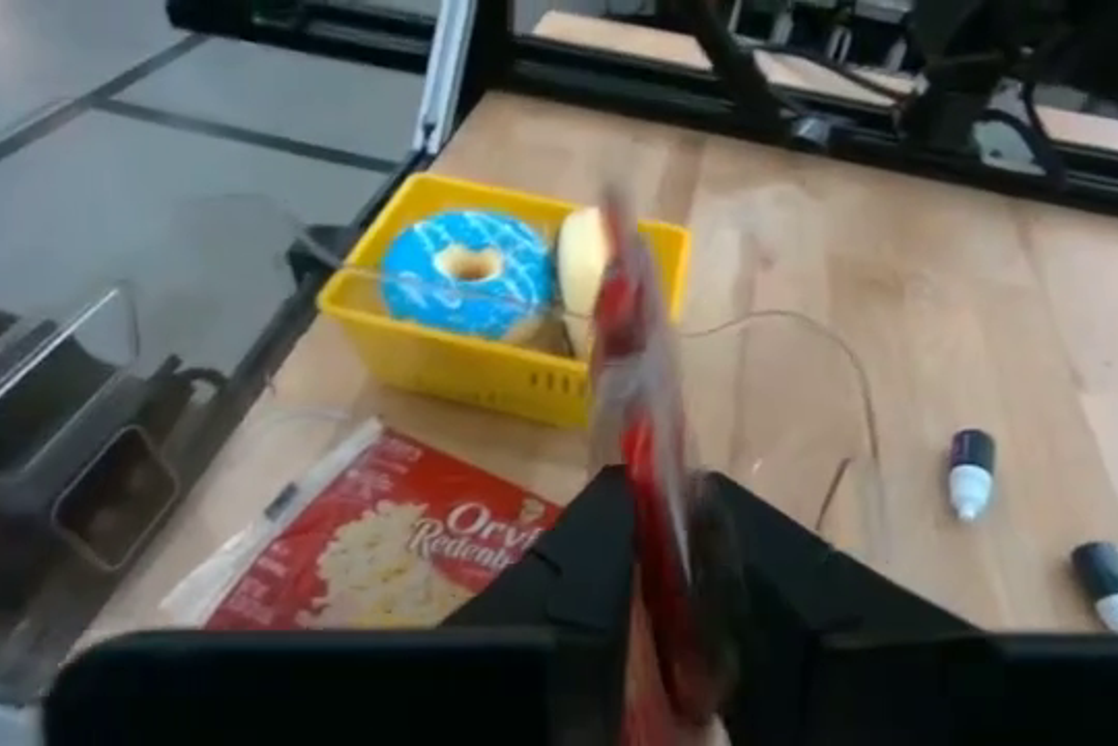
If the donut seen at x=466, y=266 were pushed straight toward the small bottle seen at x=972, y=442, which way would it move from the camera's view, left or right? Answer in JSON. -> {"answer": "right"}
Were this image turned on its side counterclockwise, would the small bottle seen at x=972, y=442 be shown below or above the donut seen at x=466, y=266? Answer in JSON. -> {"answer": "above"}
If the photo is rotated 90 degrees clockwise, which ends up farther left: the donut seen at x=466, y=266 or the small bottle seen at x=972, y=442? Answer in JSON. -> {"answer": "the small bottle"}
